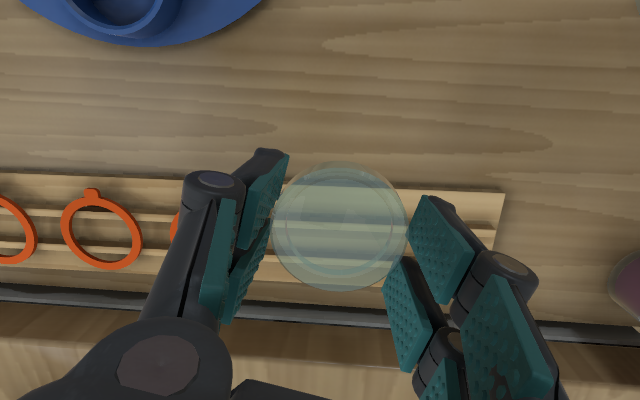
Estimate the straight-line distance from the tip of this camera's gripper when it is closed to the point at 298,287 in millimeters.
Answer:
148

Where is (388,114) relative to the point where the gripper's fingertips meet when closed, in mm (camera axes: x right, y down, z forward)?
(37, -73, 83)

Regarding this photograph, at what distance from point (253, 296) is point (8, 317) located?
189 mm

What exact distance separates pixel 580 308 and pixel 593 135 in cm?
13.7

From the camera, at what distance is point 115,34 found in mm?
179

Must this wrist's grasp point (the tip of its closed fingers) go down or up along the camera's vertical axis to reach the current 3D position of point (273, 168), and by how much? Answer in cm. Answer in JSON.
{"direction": "up", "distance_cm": 2.8}

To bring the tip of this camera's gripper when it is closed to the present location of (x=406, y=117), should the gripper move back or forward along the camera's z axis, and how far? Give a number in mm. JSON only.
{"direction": "forward", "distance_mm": 83}

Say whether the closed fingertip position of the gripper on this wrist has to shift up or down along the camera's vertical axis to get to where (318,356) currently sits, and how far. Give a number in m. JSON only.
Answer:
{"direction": "down", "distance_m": 0.093}

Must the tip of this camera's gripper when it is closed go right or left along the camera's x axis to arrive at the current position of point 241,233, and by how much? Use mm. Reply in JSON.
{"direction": "left", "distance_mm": 30}

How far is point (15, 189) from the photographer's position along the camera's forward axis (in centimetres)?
23.8

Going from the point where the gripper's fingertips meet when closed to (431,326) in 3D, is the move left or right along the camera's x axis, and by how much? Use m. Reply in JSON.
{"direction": "right", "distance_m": 0.029}

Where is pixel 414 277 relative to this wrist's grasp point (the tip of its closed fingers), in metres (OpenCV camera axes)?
(0.030, 0.013, 0.002)

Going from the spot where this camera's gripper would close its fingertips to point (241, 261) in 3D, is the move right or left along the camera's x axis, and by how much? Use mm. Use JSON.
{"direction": "left", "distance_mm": 33}

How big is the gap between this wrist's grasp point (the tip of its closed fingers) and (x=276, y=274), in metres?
0.135

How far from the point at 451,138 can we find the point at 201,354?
21.1 centimetres

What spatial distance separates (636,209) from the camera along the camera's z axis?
0.734 ft

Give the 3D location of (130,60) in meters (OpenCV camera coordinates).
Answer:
(-0.121, -0.089, 0.209)

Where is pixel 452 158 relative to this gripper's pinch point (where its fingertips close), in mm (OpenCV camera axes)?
(82, -45, 91)

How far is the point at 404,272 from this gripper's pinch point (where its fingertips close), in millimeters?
30

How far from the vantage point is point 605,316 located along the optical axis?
0.256m
